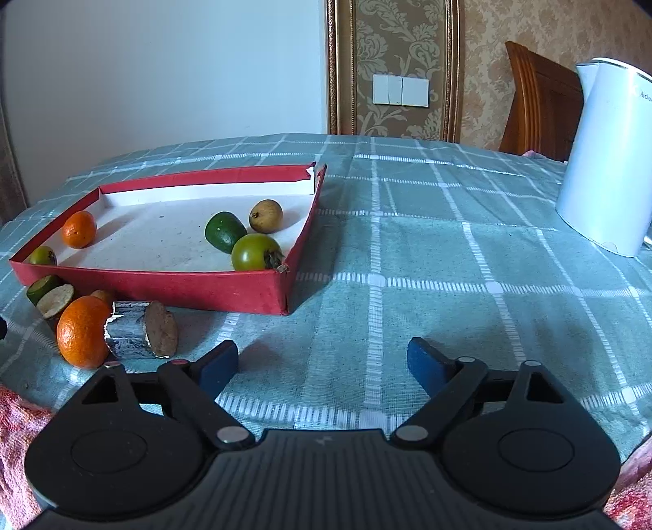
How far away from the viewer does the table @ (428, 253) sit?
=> 239 millimetres.
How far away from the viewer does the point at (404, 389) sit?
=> 142 millimetres.
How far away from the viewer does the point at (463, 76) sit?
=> 754 millimetres.
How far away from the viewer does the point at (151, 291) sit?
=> 178 millimetres.
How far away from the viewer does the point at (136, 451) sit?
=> 44 millimetres.
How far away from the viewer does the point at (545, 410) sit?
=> 54 millimetres.
